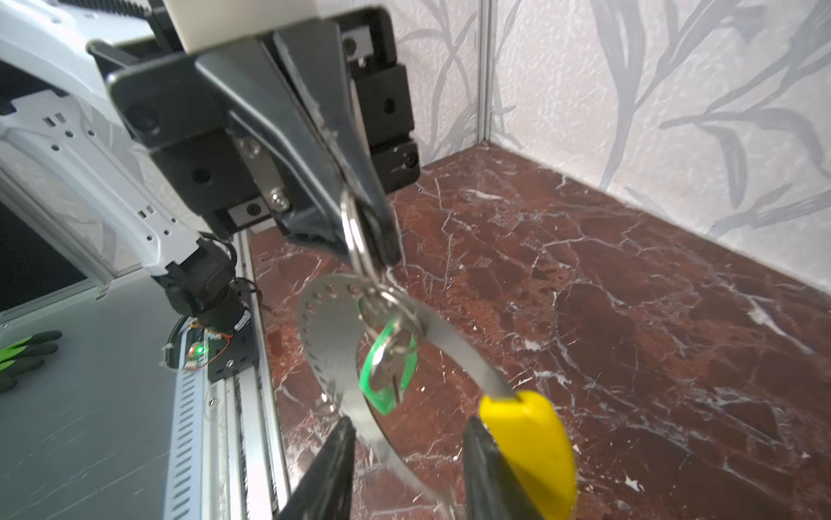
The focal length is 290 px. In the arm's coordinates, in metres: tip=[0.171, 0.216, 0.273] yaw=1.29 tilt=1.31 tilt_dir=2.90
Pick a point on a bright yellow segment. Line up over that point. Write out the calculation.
Bright yellow segment: at (533, 445)
Going straight down, the gripper lands: below the picture
Gap right in the picture ≈ 0.037 m
Gap up in the picture ≈ -0.009 m, after correcting for the viewing angle (in raw pixels, the point is above the landing spot)
Picture right, in the arm's axes = (cos(yaw), sin(yaw)) = (cos(1.29), sin(1.29)) = (0.277, 0.961)
Picture up, in the arm's axes = (-sin(yaw), cos(yaw)) = (-0.961, 0.277)
Move = gap right × picture right + gap up × picture up = 0.037 × (0.277, 0.961) + (-0.009) × (-0.961, 0.277) = (0.019, 0.033) m
Target = tip + move = (0.171, 0.216) + (0.019, 0.033) = (0.190, 0.249) m
Distance to move = √(0.019² + 0.033²) = 0.038 m
Lined up before moving (within 0.02 m)? 0.038 ≥ 0.02, so no
